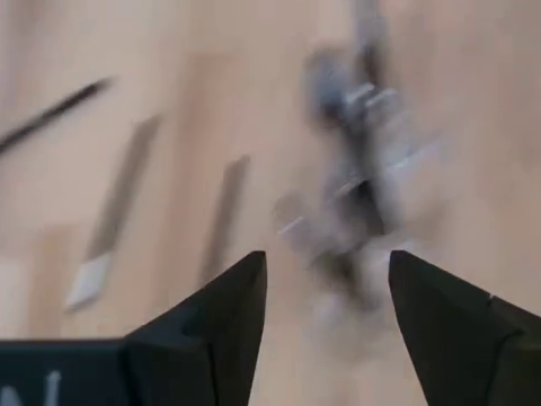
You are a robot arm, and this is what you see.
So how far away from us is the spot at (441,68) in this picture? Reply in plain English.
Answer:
I'd say 10.8 inches.
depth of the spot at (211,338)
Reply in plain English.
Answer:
2.4 inches.
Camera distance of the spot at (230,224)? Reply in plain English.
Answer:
Depth: 10.2 inches.
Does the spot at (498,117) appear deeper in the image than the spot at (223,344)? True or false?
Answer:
true
